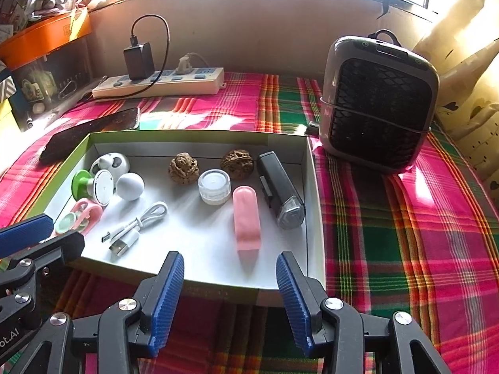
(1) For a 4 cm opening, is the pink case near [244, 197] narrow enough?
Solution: Yep
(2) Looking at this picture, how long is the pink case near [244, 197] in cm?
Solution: 4.8 cm
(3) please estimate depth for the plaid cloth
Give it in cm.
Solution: 16.6 cm
